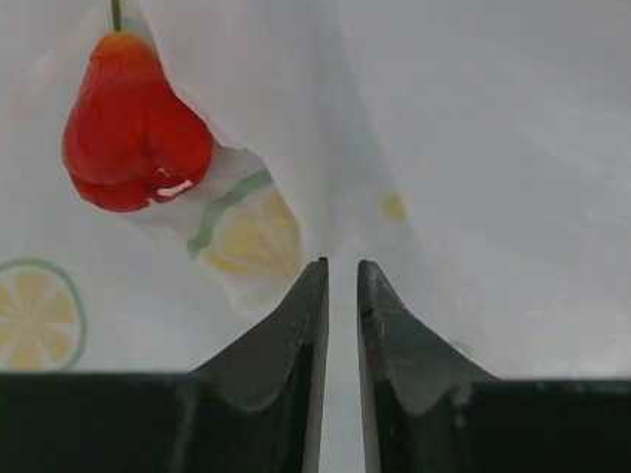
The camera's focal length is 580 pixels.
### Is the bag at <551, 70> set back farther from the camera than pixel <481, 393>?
Yes

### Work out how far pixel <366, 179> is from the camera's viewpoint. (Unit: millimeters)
242 mm

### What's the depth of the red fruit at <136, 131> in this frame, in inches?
10 in

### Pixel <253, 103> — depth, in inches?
10 in

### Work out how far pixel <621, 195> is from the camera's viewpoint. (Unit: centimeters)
21 cm

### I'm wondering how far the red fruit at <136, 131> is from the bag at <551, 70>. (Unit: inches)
7 in

